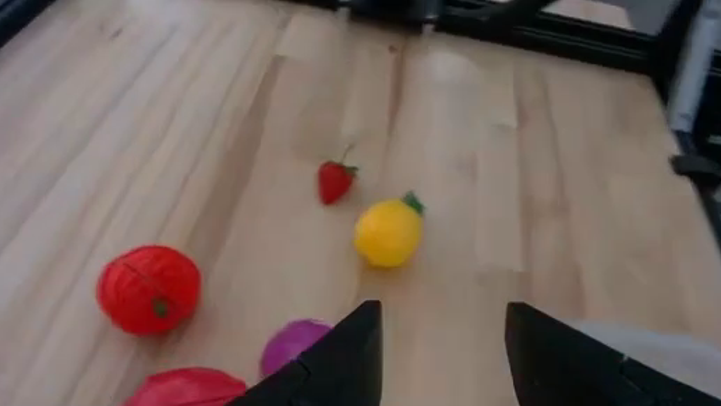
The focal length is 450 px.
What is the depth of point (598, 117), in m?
0.533
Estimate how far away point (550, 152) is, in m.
0.481
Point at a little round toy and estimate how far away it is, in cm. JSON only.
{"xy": [148, 281], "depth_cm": 27.2}
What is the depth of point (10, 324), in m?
0.292
